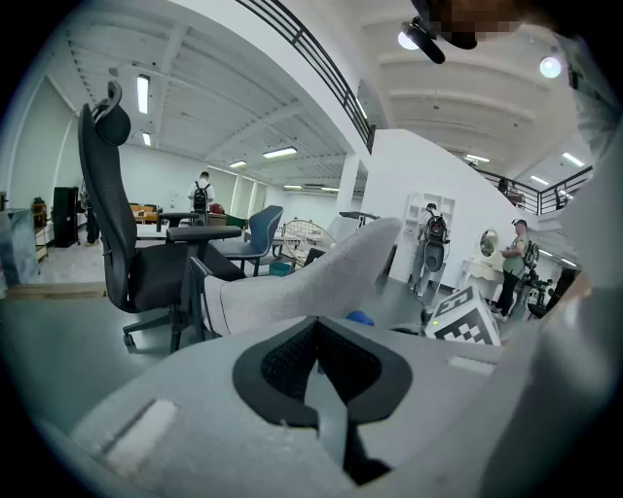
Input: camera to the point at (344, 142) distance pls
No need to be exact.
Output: 8 ft
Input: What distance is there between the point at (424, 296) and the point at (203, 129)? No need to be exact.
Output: 20 ft
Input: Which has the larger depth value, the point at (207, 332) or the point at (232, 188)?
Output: the point at (232, 188)
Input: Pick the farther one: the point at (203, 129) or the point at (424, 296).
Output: the point at (203, 129)
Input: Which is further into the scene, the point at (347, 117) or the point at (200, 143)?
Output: the point at (200, 143)
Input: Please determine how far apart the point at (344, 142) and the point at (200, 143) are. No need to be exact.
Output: 14 ft
